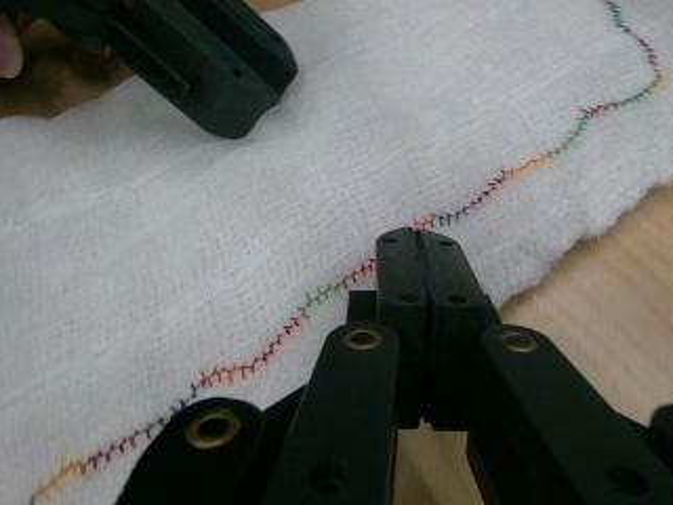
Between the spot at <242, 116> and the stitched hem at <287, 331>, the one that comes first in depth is the stitched hem at <287, 331>.
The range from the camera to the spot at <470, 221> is 11 centimetres.
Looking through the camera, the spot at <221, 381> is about 10 centimetres away.
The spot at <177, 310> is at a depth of 11 centimetres.
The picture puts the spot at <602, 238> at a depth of 11 centimetres.
